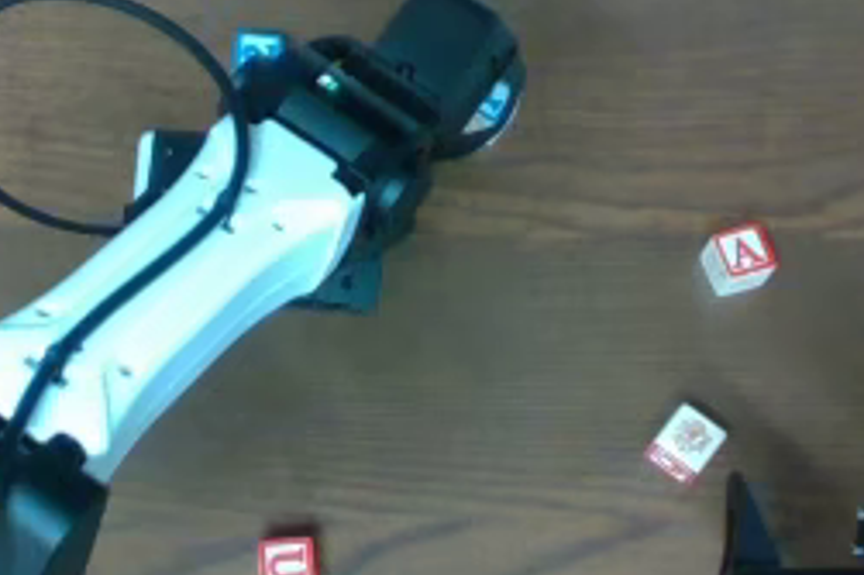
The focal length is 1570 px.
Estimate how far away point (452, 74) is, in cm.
67.3
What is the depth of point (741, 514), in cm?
74.1
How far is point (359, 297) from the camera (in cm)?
79.6
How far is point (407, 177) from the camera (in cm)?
61.8
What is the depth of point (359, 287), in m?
0.796
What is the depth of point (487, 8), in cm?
67.7
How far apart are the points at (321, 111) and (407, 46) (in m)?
0.086
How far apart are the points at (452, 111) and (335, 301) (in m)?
0.137
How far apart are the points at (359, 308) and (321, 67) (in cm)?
19.4
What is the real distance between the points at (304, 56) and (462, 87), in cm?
9.7
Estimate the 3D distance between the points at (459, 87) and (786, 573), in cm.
26.2
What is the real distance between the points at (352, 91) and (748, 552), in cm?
28.3
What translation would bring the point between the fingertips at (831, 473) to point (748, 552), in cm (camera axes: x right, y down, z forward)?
-5.9, 3.0, -6.6
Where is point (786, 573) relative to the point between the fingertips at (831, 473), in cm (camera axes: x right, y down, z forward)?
-4.5, 3.8, -7.5
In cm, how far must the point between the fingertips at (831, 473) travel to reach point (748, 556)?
9.6
